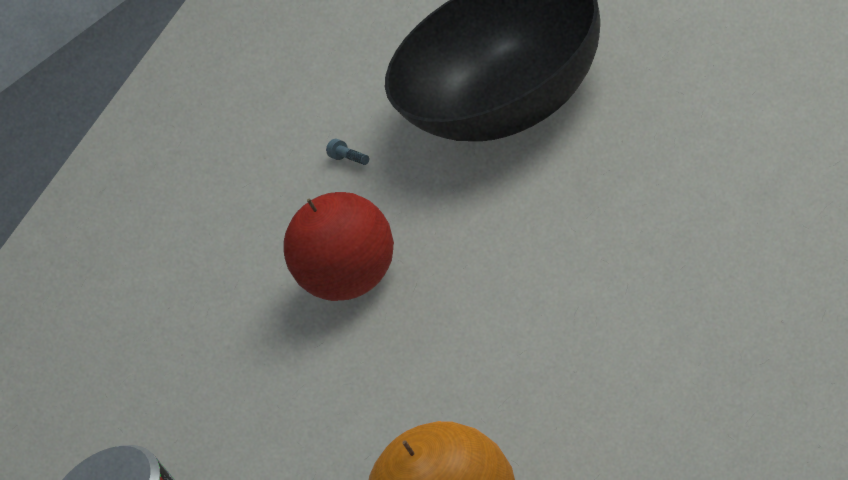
Operator: Let me know the depth of the bolt at pixel column 343, row 151. Give it in metres. A rough figure will do. Use a full sentence.
Robot: The range from the camera to the bolt at pixel column 343, row 151 is 1.2 metres.
Operator: Tell me how far into the scene the surface at column 354, row 283 sits, measured from the camera. Give it in metres. A rough figure will do. Use a full sentence.
Robot: From the look of it, the surface at column 354, row 283 is 1.1 metres from the camera.
Operator: For this image, determine the depth of the bowl at pixel column 492, row 65. Give it in metres. A rough figure will do. Use a full sentence.
Robot: The bowl at pixel column 492, row 65 is at a depth of 1.2 metres.
Operator: Report the depth value at the surface at column 197, row 102. Give it in metres. A rough figure will do. Use a full sentence.
Robot: The distance between the camera and the surface at column 197, row 102 comes out to 1.4 metres.
